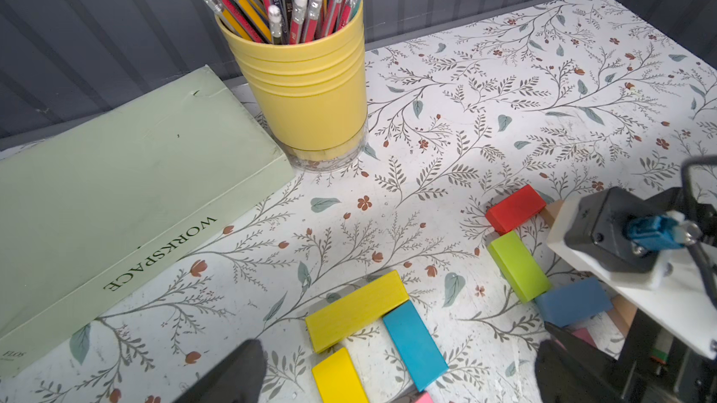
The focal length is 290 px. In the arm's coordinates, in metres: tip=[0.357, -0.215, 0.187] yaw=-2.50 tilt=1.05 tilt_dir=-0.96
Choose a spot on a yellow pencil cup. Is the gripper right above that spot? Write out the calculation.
Yellow pencil cup: pixel (308, 88)
Going straight down, the gripper lands at: (387, 376)
Offset right in the image ≈ -0.071 m
Offset up in the image ≈ 0.183 m
Image right, in the arm's axes = (cos(yaw), sin(yaw)) = (cos(-2.50), sin(-2.50)) = (-0.801, -0.598)
Image up, in the arm's axes = (-sin(yaw), cos(yaw)) = (0.598, -0.801)
Move = offset right × image right + offset up × image up = -0.071 × (-0.801, -0.598) + 0.183 × (0.598, -0.801) = (0.166, -0.104) m
Target = tip + move = (0.357, -0.215) + (0.166, -0.104) = (0.523, -0.319) m
Distance to move = √(0.166² + (-0.104)²) = 0.196 m
Lined up (within 0.02 m)? 0.196 ≥ 0.02, so no
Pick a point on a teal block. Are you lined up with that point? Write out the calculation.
Teal block: pixel (414, 350)
Going straight down, the gripper lands at: (387, 376)
Offset right in the image ≈ 0.021 m
Offset up in the image ≈ 0.017 m
Image right, in the arm's axes = (cos(yaw), sin(yaw)) = (cos(-2.50), sin(-2.50)) = (-0.801, -0.598)
Image up, in the arm's axes = (-sin(yaw), cos(yaw)) = (0.598, -0.801)
Move = offset right × image right + offset up × image up = 0.021 × (-0.801, -0.598) + 0.017 × (0.598, -0.801) = (-0.007, -0.026) m
Target = tip + move = (0.357, -0.215) + (-0.007, -0.026) = (0.350, -0.241) m
Distance to move = √((-0.007)² + (-0.026)²) = 0.027 m
Lined up (within 0.02 m)? 0.027 ≥ 0.02, so no
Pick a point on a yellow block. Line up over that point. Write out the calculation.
Yellow block: pixel (357, 310)
Going straight down, the gripper lands at: (387, 376)
Offset right in the image ≈ -0.029 m
Offset up in the image ≈ 0.047 m
Image right, in the arm's axes = (cos(yaw), sin(yaw)) = (cos(-2.50), sin(-2.50)) = (-0.801, -0.598)
Image up, in the arm's axes = (-sin(yaw), cos(yaw)) = (0.598, -0.801)
Move = offset right × image right + offset up × image up = -0.029 × (-0.801, -0.598) + 0.047 × (0.598, -0.801) = (0.051, -0.020) m
Target = tip + move = (0.357, -0.215) + (0.051, -0.020) = (0.408, -0.235) m
Distance to move = √(0.051² + (-0.020)²) = 0.055 m
Lined up to begin with (within 0.02 m)? 0.055 ≥ 0.02, so no
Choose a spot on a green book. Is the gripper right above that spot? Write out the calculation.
Green book: pixel (124, 185)
Going straight down, the gripper lands at: (387, 376)
Offset right in the image ≈ -0.258 m
Offset up in the image ≈ 0.144 m
Image right, in the arm's axes = (cos(yaw), sin(yaw)) = (cos(-2.50), sin(-2.50)) = (-0.801, -0.598)
Image up, in the arm's axes = (-sin(yaw), cos(yaw)) = (0.598, -0.801)
Move = offset right × image right + offset up × image up = -0.258 × (-0.801, -0.598) + 0.144 × (0.598, -0.801) = (0.293, 0.039) m
Target = tip + move = (0.357, -0.215) + (0.293, 0.039) = (0.650, -0.176) m
Distance to move = √(0.293² + 0.039²) = 0.296 m
Lined up (within 0.02 m)? 0.296 ≥ 0.02, so no
